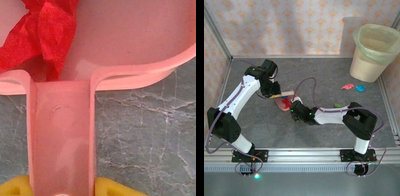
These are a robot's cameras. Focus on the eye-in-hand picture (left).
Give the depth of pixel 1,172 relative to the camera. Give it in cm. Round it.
12
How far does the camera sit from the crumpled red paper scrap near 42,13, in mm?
105
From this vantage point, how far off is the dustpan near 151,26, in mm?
141
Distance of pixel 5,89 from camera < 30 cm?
yes
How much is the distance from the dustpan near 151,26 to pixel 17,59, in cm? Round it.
8
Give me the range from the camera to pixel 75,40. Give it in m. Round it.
0.14
